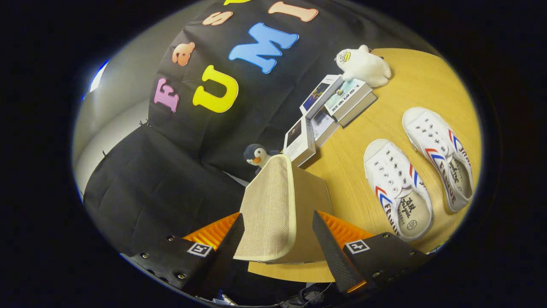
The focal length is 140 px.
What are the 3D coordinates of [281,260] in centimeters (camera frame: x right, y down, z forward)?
(1.0, 16.7, 13.9)

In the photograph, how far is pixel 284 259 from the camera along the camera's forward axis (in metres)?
0.141

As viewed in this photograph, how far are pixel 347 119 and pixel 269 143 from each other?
0.646 meters

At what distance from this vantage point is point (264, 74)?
0.687 meters

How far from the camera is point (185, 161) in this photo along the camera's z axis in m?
0.979

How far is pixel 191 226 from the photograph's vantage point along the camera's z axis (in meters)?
0.678

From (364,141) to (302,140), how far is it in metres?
0.228

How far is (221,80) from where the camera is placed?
2.360ft

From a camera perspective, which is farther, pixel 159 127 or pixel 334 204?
pixel 159 127

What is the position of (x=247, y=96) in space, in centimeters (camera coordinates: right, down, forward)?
(-15.6, -40.5, 78.2)

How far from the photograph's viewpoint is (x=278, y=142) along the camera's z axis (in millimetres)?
968

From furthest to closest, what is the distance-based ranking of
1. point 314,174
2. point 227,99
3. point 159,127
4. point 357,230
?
point 159,127, point 227,99, point 314,174, point 357,230

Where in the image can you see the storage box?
[295,200]

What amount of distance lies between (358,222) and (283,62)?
2.849ft

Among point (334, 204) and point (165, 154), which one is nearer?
point (334, 204)

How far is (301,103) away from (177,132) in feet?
3.270

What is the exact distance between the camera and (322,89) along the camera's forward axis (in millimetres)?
500

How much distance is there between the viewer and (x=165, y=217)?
607 millimetres
